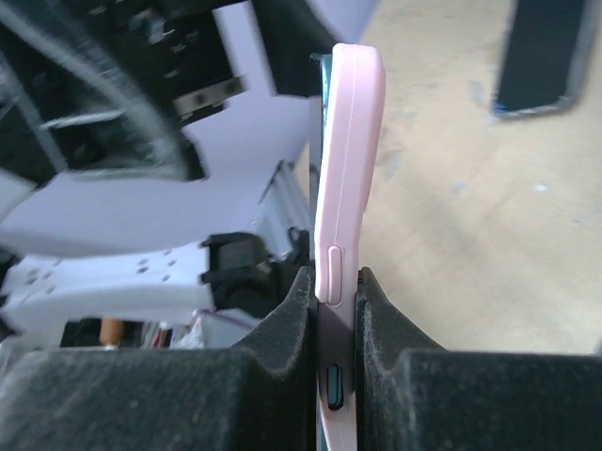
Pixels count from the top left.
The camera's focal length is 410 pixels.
- ok so the surface at (245, 243) and the surface at (336, 136), which one is further away from the camera in this shot
A: the surface at (336, 136)
B: the surface at (245, 243)
- B
- Looking at this photo, what's the depth of the surface at (73, 47)?
A: 15 centimeters
B: 8 centimeters
- A
- Determine whether the surface at (237, 179) is located at a distance greater than 40 centimeters from the camera.
A: Yes
B: No
- A
- In this picture, how far from the camera is the surface at (221, 124)?
A: 625 centimeters
B: 298 centimeters
C: 68 centimeters
D: 142 centimeters
- C
- Which is closest to the camera between the surface at (13, 69) and the surface at (323, 302)?
A: the surface at (13, 69)
B: the surface at (323, 302)
- B
